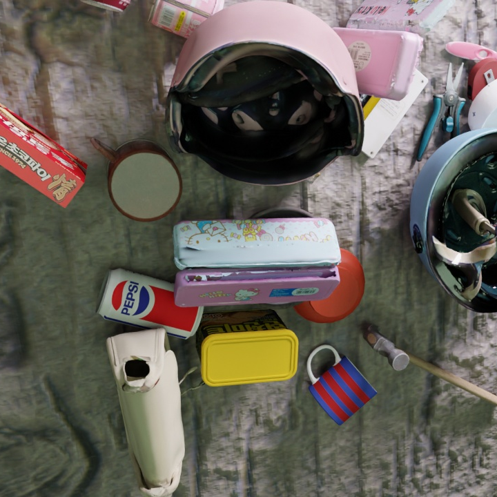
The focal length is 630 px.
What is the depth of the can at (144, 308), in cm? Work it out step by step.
Edges: (103, 290), (201, 318)
Actual span ≈ 13.8 cm
Apparent span = √((201 − 103)² + (318 − 290)²) = 102 px
Distance from the camera = focal length × actual span ÷ apparent span = 630 × 13.8 ÷ 102 = 85.2 cm
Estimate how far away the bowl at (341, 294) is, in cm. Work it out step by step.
Edges: (356, 257), (305, 319)
Actual span ≈ 11.9 cm
Apparent span = √((356 − 305)² + (319 − 257)²) = 80 px
Distance from the camera = focal length × actual span ÷ apparent span = 630 × 11.9 ÷ 80 = 93.7 cm
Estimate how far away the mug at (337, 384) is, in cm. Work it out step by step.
Edges: (310, 353), (358, 410)
Actual span ≈ 11.4 cm
Apparent span = √((358 − 310)² + (410 − 353)²) = 75 px
Distance from the camera = focal length × actual span ÷ apparent span = 630 × 11.4 ÷ 75 = 95.8 cm
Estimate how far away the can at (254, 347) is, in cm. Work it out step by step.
Edges: (197, 347), (298, 347)
Actual span ≈ 14.3 cm
Apparent span = 298 − 197 = 101 px
Distance from the camera = focal length × actual span ÷ apparent span = 630 × 14.3 ÷ 101 = 89.2 cm
